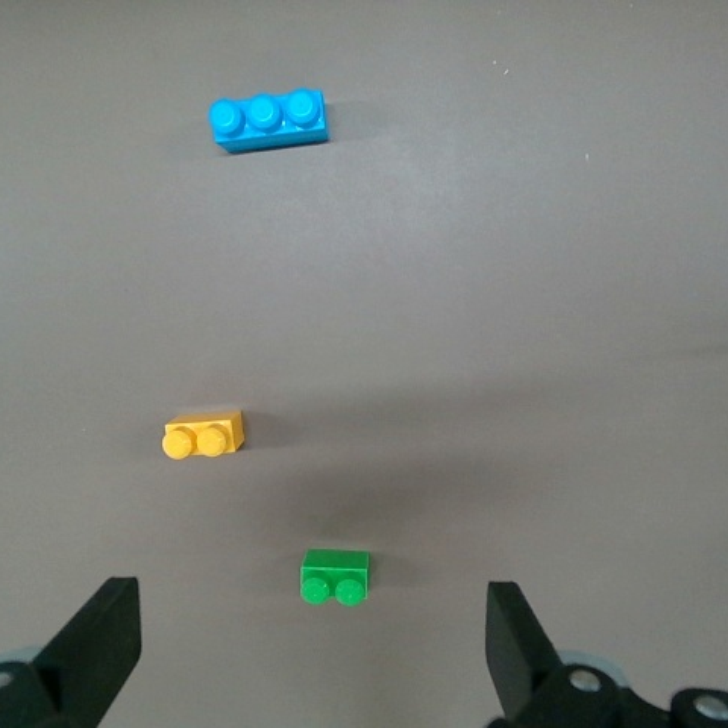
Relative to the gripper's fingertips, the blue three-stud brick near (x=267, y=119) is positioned 60 mm left, 238 mm up and 334 mm forward.
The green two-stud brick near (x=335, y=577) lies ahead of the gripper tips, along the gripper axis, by 370 mm.
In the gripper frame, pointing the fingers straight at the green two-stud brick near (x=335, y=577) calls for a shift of 7 mm left and 163 mm down.
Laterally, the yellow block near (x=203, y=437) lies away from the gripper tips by 123 mm left.
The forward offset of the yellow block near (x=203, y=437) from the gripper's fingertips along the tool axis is 355 mm.
